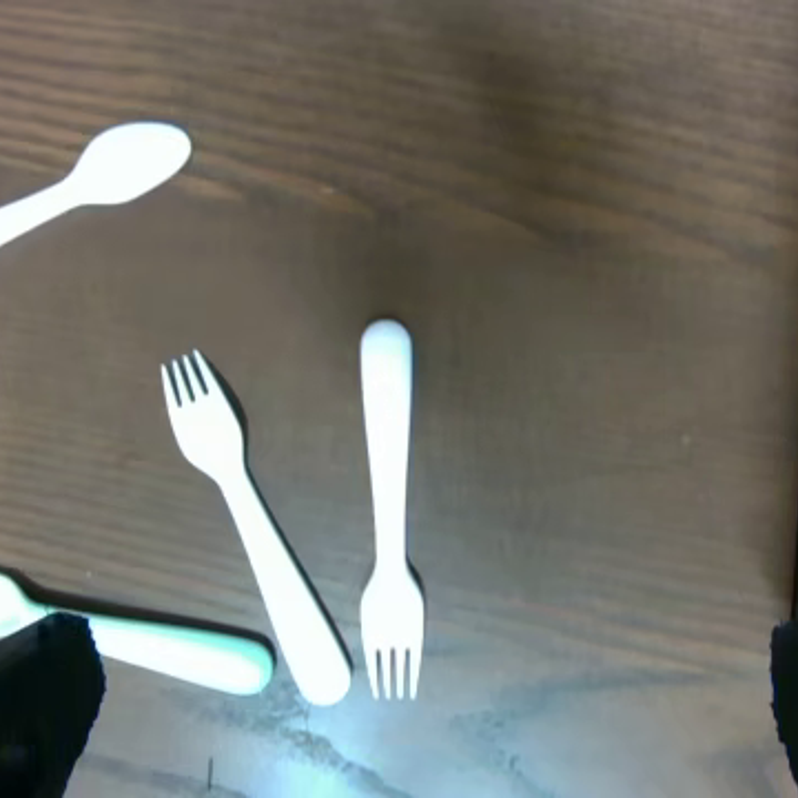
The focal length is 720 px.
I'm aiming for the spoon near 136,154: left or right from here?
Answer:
Left.
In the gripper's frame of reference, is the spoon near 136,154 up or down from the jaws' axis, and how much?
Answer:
Up by 3.0 cm.
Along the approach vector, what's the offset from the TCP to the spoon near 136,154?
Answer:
26.7 cm.
